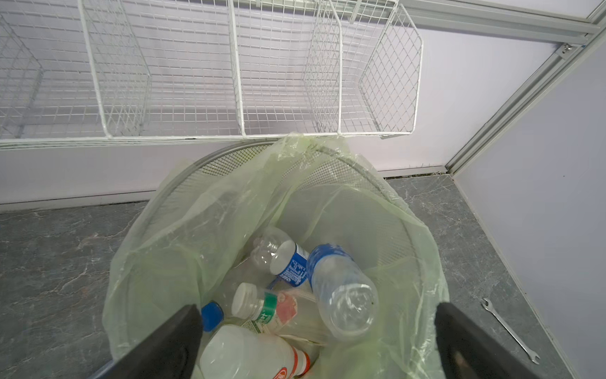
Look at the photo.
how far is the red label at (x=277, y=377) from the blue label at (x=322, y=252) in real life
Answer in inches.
Approximately 6.0 inches
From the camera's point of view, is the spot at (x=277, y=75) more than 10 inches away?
Yes
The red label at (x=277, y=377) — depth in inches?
Approximately 11.8 inches
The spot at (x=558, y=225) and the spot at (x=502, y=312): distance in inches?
Approximately 8.4 inches
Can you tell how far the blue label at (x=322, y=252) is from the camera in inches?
Approximately 13.0 inches
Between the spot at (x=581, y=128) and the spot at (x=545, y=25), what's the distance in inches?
Approximately 8.6 inches
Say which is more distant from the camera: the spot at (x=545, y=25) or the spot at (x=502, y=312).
The spot at (x=502, y=312)
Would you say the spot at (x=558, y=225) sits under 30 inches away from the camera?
Yes
